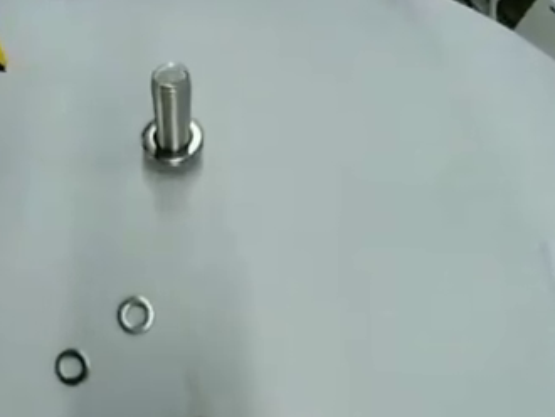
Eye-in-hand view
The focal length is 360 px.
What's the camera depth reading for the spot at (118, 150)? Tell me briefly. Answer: 206 millimetres or so.
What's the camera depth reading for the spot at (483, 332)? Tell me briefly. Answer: 213 millimetres or so.
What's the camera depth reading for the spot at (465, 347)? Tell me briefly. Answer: 203 millimetres or so.
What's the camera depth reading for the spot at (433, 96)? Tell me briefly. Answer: 312 millimetres or so.
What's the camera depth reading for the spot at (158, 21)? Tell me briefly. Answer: 280 millimetres or so.
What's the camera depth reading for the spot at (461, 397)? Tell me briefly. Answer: 187 millimetres or so.
